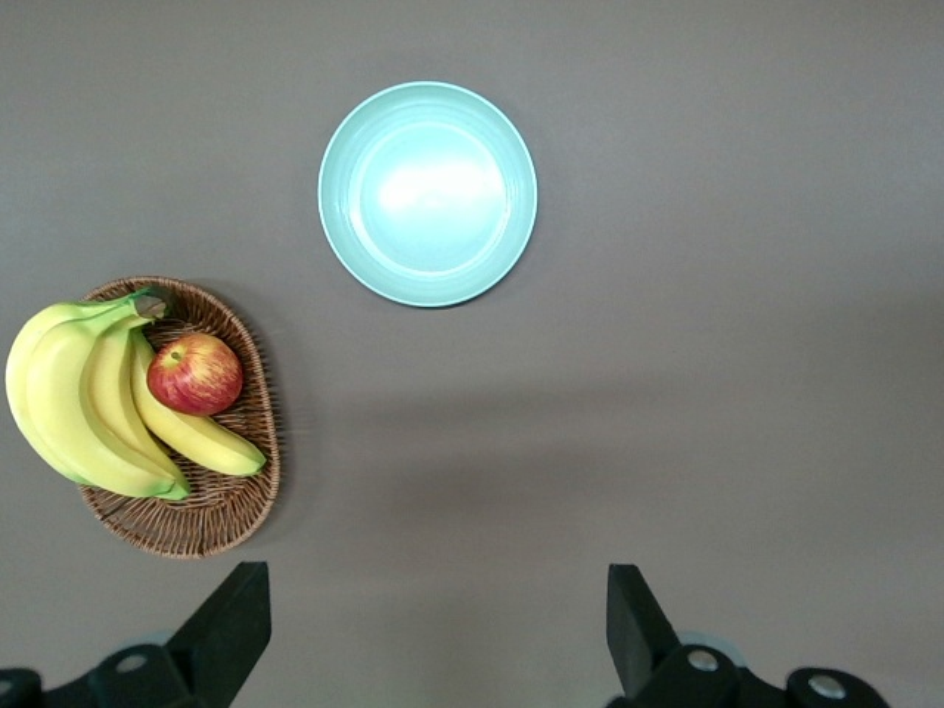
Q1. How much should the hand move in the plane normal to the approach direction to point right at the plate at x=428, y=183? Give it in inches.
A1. left 1.4in / up 7.6in

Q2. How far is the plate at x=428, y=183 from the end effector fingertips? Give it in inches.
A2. 17.1in

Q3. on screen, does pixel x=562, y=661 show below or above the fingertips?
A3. below

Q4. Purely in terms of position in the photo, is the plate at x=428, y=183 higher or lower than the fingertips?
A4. higher

